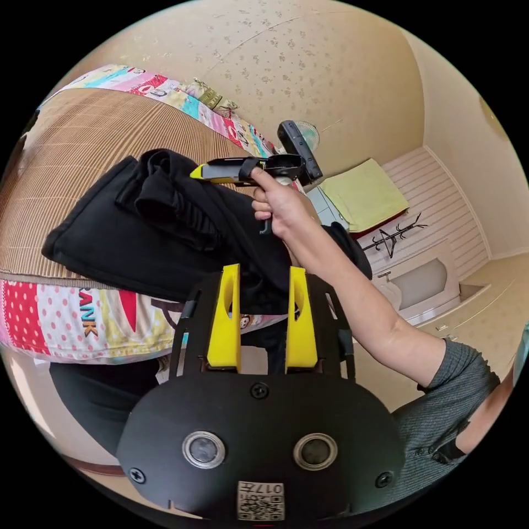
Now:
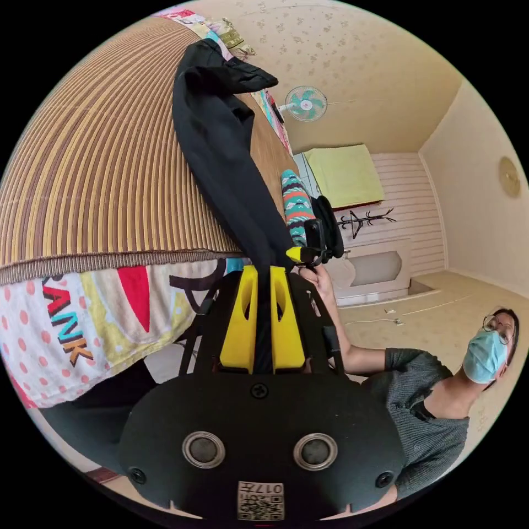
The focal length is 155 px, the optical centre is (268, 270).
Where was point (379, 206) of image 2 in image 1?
[407, 216]
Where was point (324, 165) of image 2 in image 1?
[341, 191]
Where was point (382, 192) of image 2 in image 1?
[404, 200]
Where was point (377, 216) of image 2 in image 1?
[407, 227]
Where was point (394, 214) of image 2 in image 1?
[424, 218]
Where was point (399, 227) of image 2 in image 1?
[432, 231]
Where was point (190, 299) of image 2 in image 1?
[167, 317]
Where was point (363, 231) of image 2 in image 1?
[398, 247]
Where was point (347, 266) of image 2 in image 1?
[391, 289]
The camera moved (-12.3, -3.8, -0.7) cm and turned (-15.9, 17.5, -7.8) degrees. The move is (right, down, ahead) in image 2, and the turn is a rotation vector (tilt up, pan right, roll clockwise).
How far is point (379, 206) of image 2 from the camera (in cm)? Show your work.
Match in image 1: (407, 216)
Lens distortion: too large to triangulate
Depth ≈ 164.3 cm
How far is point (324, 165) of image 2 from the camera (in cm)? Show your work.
Match in image 1: (341, 191)
Lens distortion: too large to triangulate
Depth ≈ 154.9 cm
